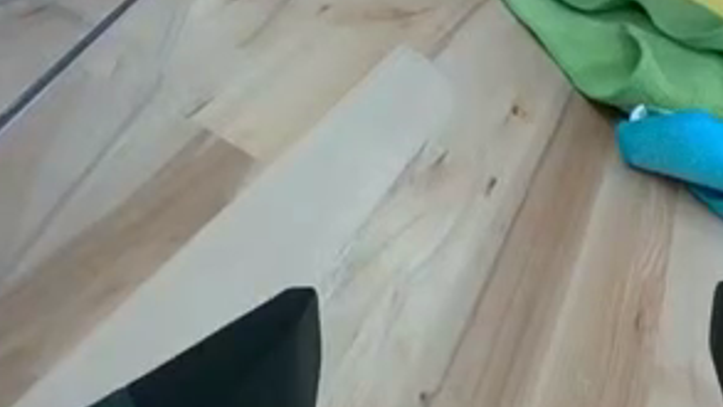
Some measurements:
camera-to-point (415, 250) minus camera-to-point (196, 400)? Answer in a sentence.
The depth of point (415, 250) exceeds that of point (196, 400) by 9.8 inches.
